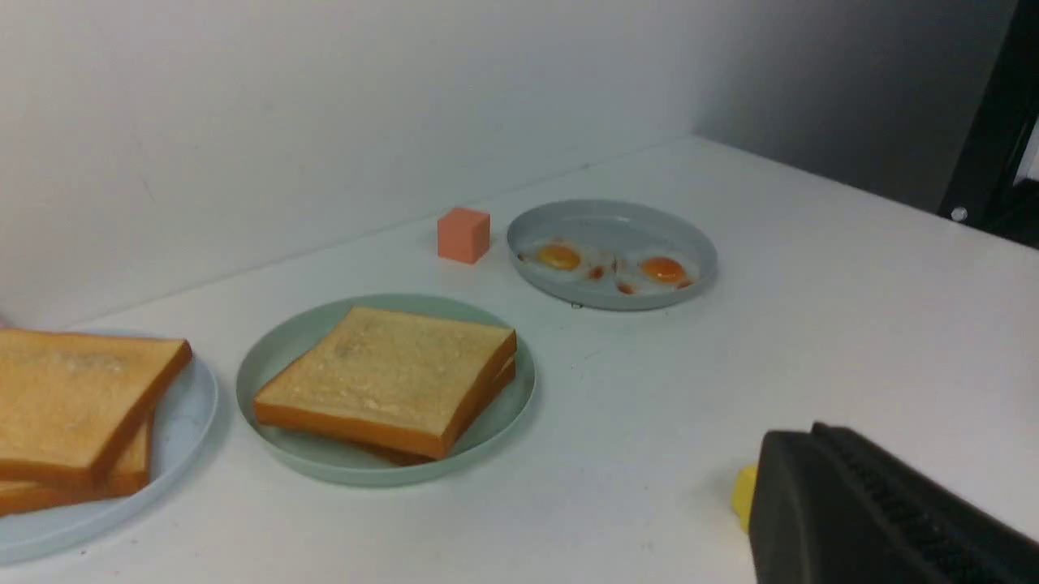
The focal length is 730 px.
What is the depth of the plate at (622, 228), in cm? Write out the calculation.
Actual span ≈ 18.3 cm
Opposite edges: (509, 246), (716, 264)
Span in the image = √((716 − 509)² + (264 − 246)²) = 208 px
Distance from the camera = focal length × actual span / span in the image = 730 × 18.3 / 208 = 64.2 cm
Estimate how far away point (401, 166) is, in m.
0.670
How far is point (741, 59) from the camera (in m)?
0.976
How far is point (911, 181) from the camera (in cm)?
155.8
